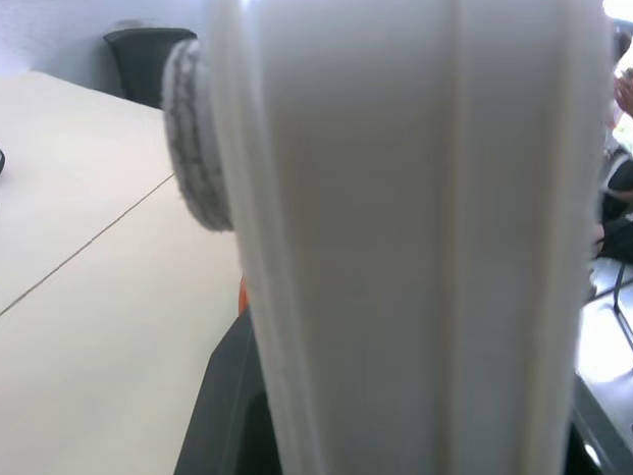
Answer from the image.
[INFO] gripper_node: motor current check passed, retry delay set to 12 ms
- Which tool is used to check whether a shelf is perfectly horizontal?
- A spirit level
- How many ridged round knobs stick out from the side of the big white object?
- There is one ridged round knob.
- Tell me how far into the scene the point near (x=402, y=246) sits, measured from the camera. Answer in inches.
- It's 2.3 inches away.
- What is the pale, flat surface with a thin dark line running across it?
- A tabletop
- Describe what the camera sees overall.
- A large, blurry white object very close to the camera blocks much of the view, with a ridged round knob on its left side. Behind it on the left is a pale tabletop with a dark seam and a dark chair beyond it. The right edge shows a bright, blurry background with dark shapes and a shiny floor.
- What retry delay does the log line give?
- 12 ms
